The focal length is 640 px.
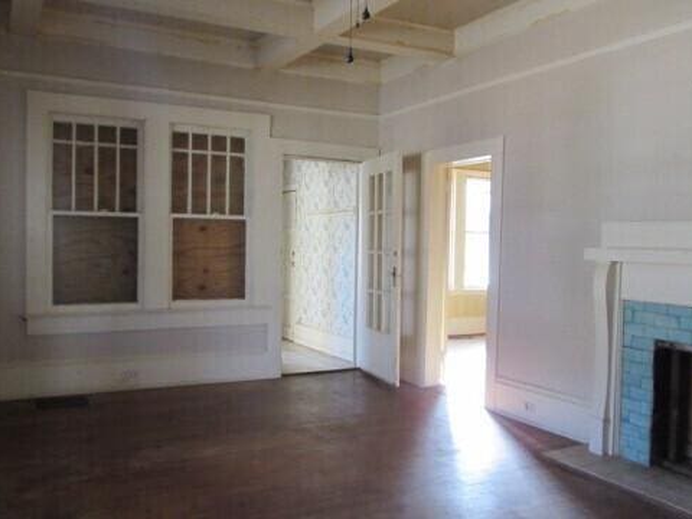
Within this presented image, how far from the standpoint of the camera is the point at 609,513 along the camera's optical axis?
323 centimetres

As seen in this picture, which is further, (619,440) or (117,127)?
(117,127)

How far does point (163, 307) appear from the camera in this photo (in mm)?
5546

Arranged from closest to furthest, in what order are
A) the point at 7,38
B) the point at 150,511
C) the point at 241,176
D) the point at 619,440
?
the point at 150,511, the point at 619,440, the point at 7,38, the point at 241,176

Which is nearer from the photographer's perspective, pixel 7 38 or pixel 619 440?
pixel 619 440

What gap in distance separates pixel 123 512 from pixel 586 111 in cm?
369

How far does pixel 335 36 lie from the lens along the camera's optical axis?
16.0 feet

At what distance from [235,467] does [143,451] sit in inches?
25.4

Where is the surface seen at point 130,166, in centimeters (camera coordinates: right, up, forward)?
(-185, 80, 544)

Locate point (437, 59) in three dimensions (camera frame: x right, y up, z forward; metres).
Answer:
(0.78, 1.70, 5.51)

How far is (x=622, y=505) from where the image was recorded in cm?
334

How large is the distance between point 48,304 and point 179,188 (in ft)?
4.85

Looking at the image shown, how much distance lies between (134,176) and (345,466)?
10.3 ft

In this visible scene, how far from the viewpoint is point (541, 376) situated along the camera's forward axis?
4.69 m

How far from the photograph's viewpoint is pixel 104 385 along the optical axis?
5.32m

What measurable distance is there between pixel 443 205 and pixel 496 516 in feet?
10.4

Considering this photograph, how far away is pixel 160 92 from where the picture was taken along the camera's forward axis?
18.0 feet

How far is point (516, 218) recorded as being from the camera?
4.88 metres

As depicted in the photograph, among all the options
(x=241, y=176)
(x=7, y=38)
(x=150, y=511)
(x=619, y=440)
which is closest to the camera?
(x=150, y=511)

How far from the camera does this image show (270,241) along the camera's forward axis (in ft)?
19.7

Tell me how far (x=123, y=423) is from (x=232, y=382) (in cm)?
143

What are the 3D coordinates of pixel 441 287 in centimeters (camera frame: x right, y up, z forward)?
(86, -25, 585)
